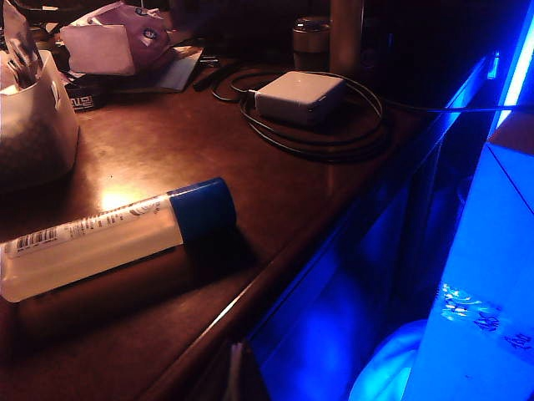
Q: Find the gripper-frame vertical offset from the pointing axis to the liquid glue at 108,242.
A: down: 2.7 inches
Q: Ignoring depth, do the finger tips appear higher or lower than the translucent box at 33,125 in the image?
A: lower
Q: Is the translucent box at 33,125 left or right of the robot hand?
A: left
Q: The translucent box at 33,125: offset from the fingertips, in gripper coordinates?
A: left: 8.0 inches / down: 1.4 inches / forward: 9.8 inches
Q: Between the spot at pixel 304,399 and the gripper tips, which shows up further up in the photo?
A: the gripper tips
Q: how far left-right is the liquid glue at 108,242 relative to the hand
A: left: 3.8 inches
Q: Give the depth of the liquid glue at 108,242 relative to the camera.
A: ~9.5 inches
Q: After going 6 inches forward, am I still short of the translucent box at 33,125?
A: yes
